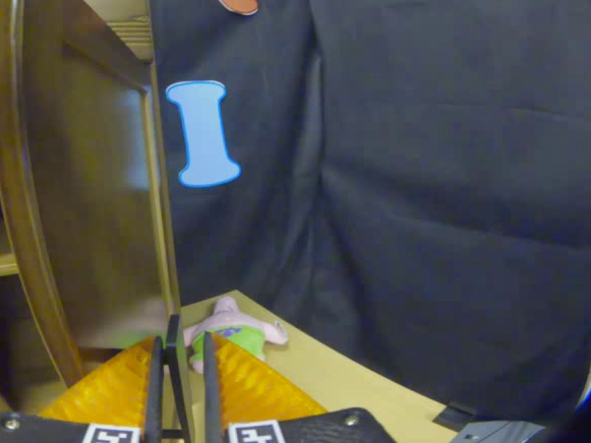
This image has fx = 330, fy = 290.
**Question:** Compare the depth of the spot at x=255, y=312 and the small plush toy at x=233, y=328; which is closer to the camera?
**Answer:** The small plush toy at x=233, y=328 is the nearer one.

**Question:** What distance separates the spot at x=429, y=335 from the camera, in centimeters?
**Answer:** Its depth is about 92.9 centimeters.

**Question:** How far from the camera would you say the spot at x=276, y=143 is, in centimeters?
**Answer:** It's 92.2 centimeters away.

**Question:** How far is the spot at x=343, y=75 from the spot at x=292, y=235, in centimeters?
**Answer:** 61.0 centimeters or so.

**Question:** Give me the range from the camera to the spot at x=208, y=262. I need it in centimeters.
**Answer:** Close to 87.8 centimeters.

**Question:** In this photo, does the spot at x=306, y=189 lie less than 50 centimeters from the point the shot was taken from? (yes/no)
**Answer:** no

